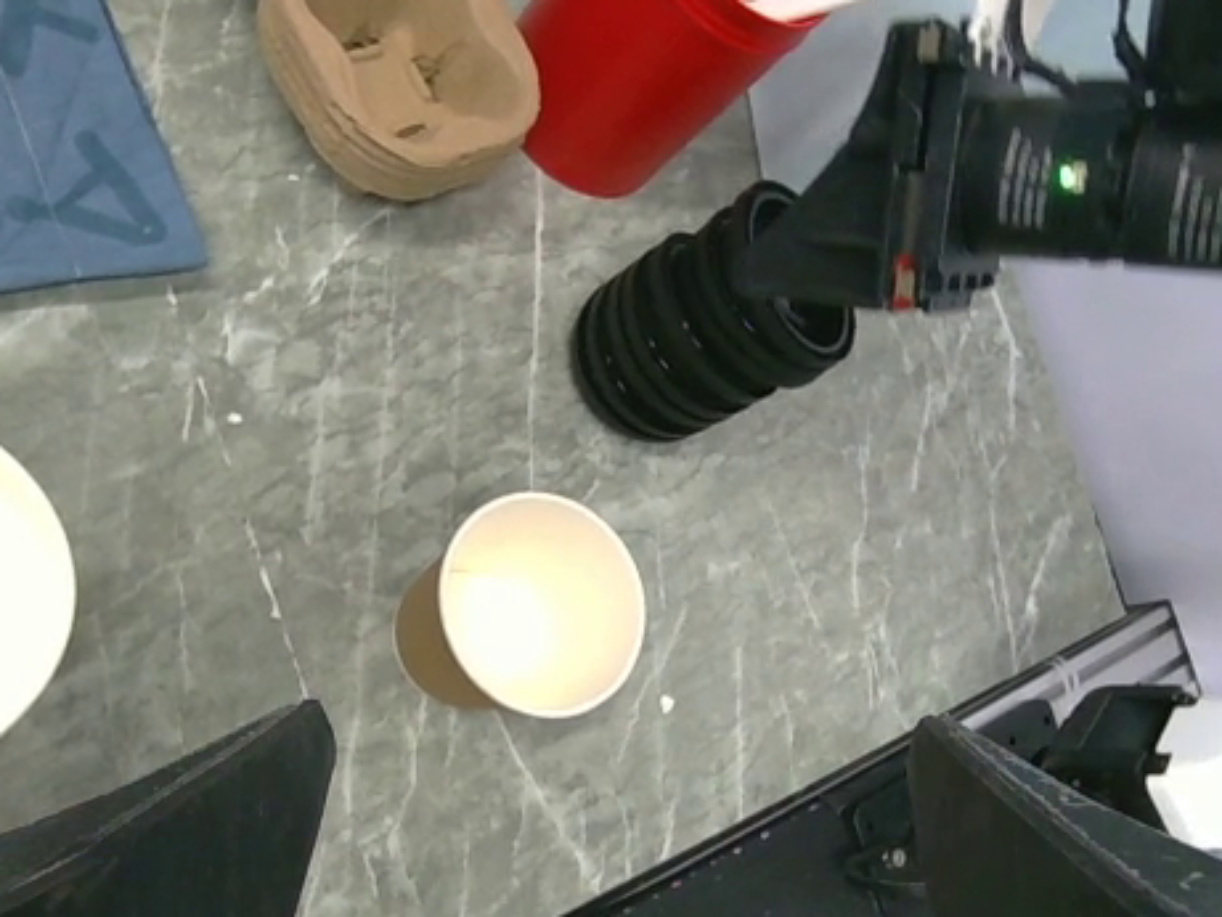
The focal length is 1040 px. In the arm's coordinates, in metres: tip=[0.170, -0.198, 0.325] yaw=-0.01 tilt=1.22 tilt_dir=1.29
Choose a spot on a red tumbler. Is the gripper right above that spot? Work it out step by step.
Red tumbler: at (645, 54)
Spot straight below the gripper: (175, 818)
Error right in the picture ≈ 0.138 m
Error up in the picture ≈ 0.341 m
Picture right, in the arm's axes = (cos(yaw), sin(yaw)) = (cos(-0.01), sin(-0.01)) = (1.000, -0.010)
Picture up, in the arm's axes = (-sin(yaw), cos(yaw)) = (0.010, 1.000)
Move = error right × picture right + error up × picture up = 0.138 × (1.000, -0.010) + 0.341 × (0.010, 1.000) = (0.141, 0.340) m
Target = tip + move = (0.170, -0.198) + (0.141, 0.340) = (0.311, 0.142) m
Length of the move = √(0.141² + 0.340²) = 0.368 m
Lined up (within 0.02 m)? 0.368 ≥ 0.02, so no
